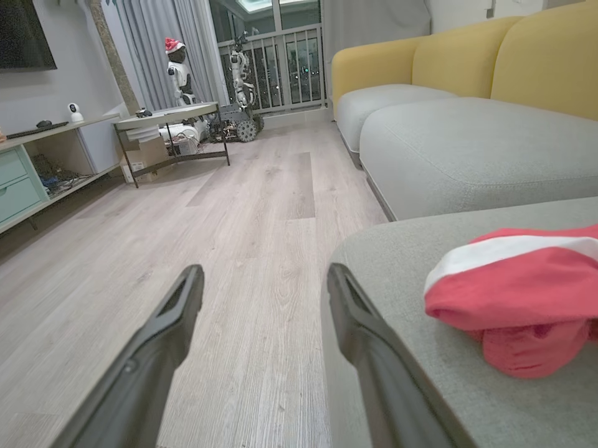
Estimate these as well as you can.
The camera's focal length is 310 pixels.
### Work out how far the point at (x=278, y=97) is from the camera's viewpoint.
3.90 m.

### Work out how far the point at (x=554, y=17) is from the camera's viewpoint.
1.22 m.

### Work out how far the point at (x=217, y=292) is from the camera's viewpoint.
0.99 m.

